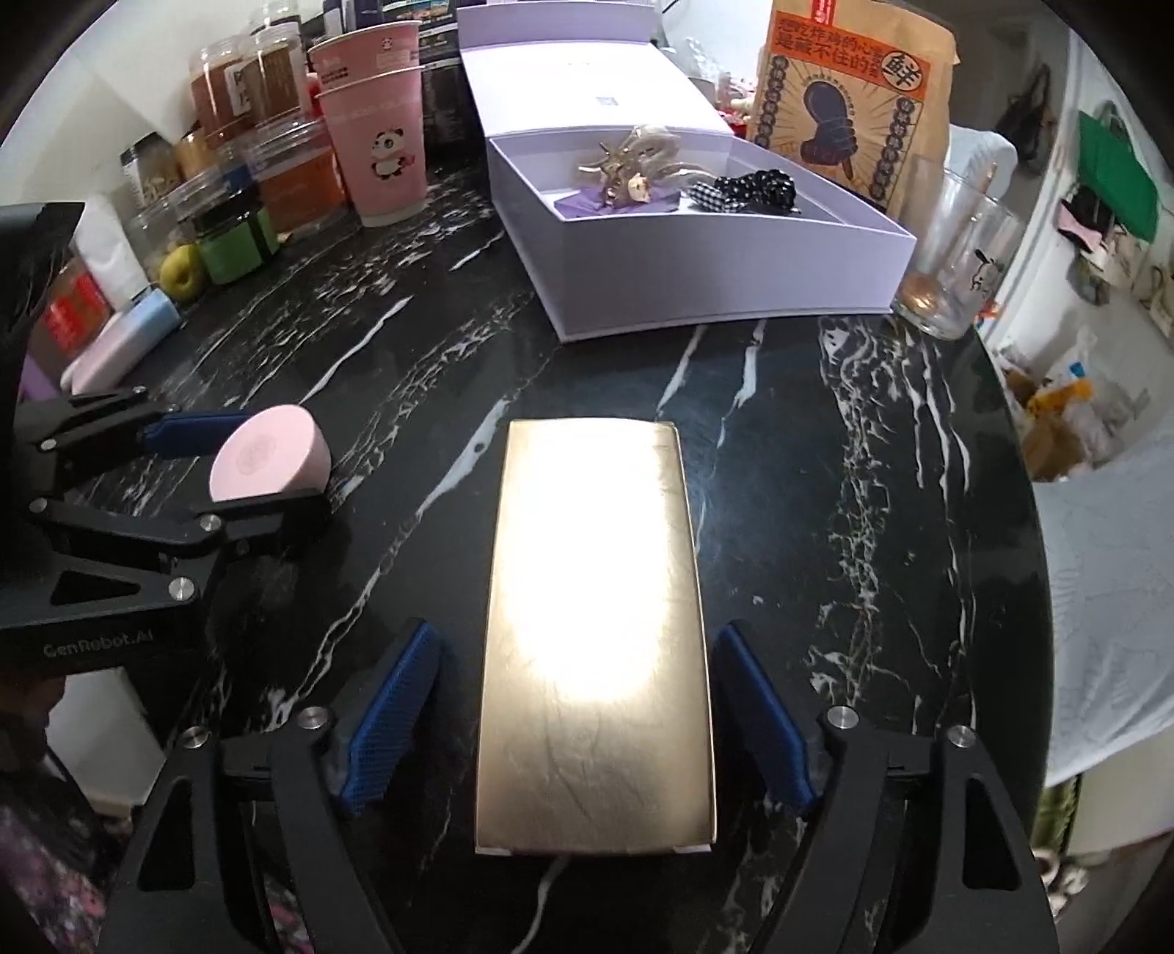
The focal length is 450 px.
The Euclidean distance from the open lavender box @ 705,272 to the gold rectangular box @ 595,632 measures 16.5 centimeters.
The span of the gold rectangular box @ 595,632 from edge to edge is 4.9 centimeters.
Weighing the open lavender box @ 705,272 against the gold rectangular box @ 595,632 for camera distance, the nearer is the gold rectangular box.
